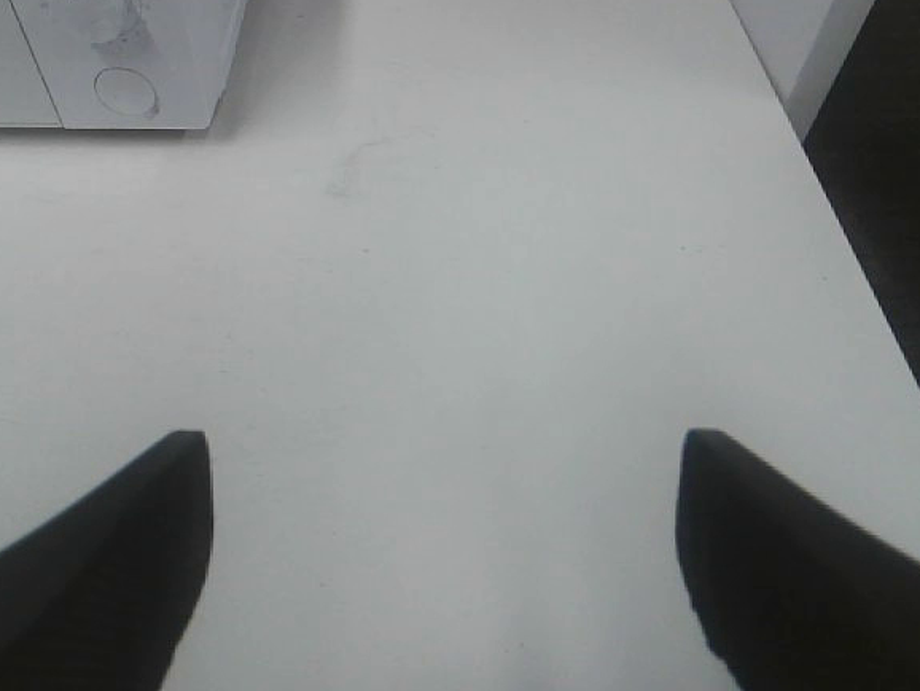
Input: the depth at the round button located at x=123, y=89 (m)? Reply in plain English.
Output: In camera coordinates, the round button located at x=123, y=89 has a depth of 0.487 metres.
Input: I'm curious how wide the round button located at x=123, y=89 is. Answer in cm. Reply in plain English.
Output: To fit around the round button located at x=123, y=89, the fingers should spread 3.5 centimetres.
